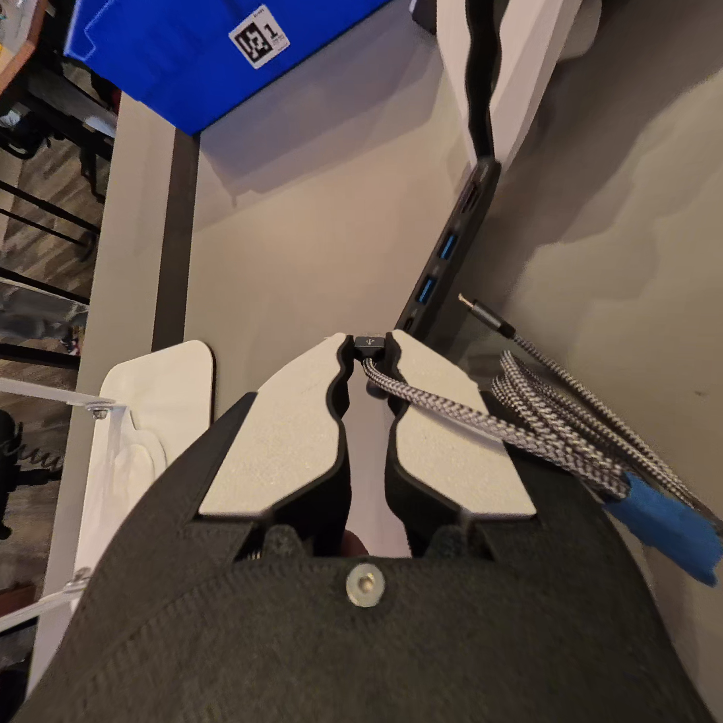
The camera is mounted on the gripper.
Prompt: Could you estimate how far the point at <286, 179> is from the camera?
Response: 0.265 m.

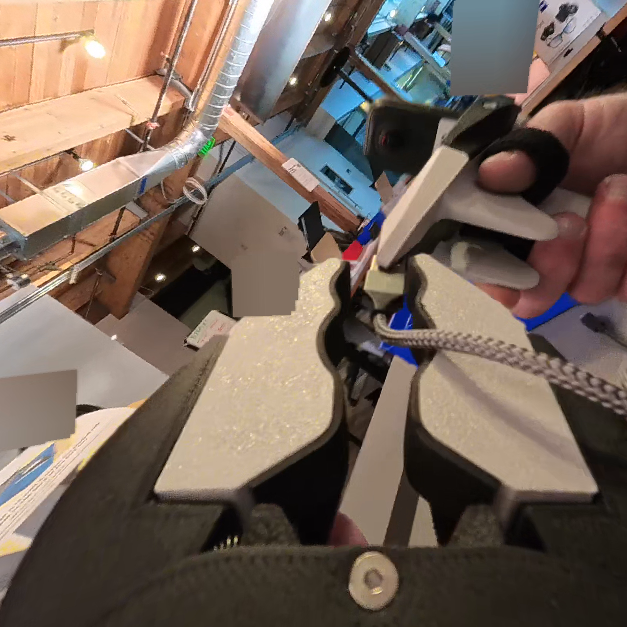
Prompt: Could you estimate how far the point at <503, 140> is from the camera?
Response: 0.156 m.

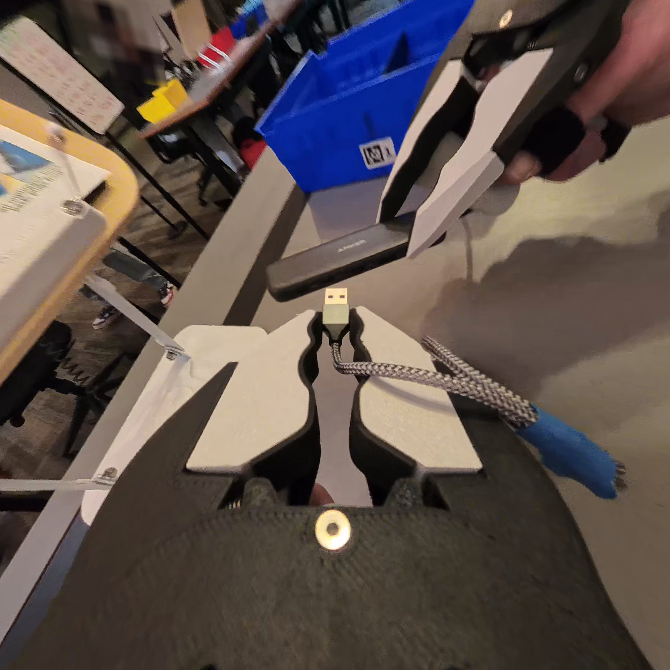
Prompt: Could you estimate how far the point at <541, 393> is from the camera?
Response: 0.180 m.

